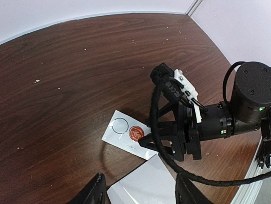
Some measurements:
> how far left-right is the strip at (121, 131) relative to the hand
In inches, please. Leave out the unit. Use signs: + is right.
-1.5
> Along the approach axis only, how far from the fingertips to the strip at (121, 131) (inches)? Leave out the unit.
6.4
